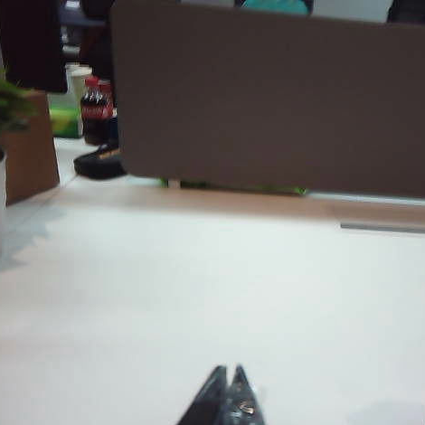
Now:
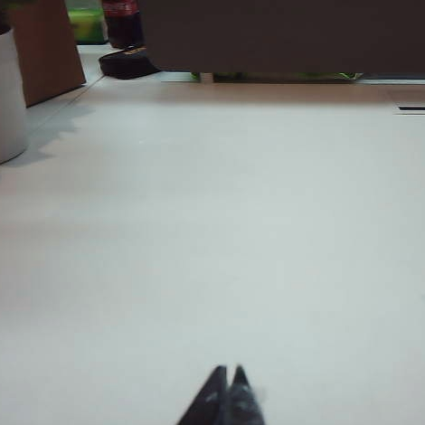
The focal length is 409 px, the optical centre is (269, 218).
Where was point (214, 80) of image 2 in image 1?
[181, 187]
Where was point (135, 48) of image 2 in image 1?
[108, 150]
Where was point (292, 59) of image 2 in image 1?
[251, 175]
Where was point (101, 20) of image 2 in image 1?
[78, 118]
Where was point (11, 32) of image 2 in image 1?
[4, 158]
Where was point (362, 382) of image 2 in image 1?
out of view
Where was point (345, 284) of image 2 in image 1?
[285, 405]
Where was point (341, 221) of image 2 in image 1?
[285, 341]
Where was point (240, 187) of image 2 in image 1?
[199, 303]
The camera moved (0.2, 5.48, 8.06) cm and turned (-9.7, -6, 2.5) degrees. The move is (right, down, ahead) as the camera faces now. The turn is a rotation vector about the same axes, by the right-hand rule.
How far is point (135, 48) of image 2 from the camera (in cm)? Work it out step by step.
Same point in image 1: (108, 150)
Lens distortion: small
With the camera's turn undone = (108, 150) rotated by (9.7, 6, -2.5) degrees = (146, 86)
Disparity in y = 86 - 48 = 38 px
Pixels from centre = 86 - 218 = -132 px
Depth = (focal length * move down - pixels from centre * move ahead) / disparity = (409 * 5.48 - (-132) * 8.06) / 38 = (2241.32 - (-1063.92)) / 38 = 3305.24 / 38 = 87.0 cm
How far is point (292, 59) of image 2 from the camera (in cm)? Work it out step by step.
Same point in image 1: (251, 175)
Lens distortion: small
With the camera's turn undone = (251, 175) rotated by (9.7, 6, -2.5) degrees = (291, 103)
Disparity in y = 103 - 59 = 44 px
Pixels from centre = 103 - 218 = -115 px
Depth = (focal length * move down - pixels from centre * move ahead) / disparity = (409 * 5.48 - (-115) * 8.06) / 44 = (2241.32 - (-926.9)) / 44 = 3168.22 / 44 = 72.0 cm
